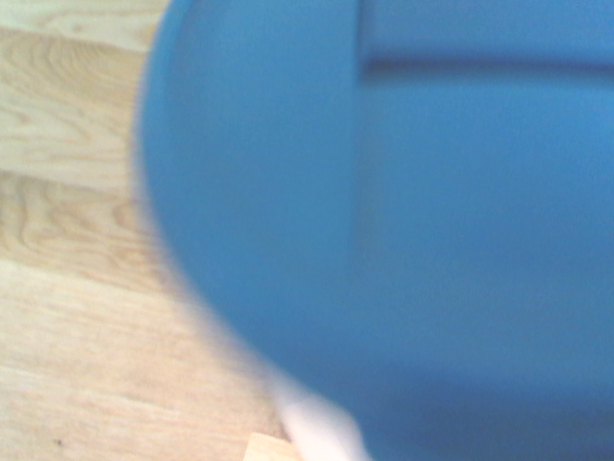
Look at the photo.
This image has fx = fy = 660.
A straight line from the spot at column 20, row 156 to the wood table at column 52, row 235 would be 5.9 centimetres long.
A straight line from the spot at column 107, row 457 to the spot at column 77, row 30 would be 26.6 centimetres long.
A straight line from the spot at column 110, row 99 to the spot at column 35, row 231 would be 9.3 centimetres long.
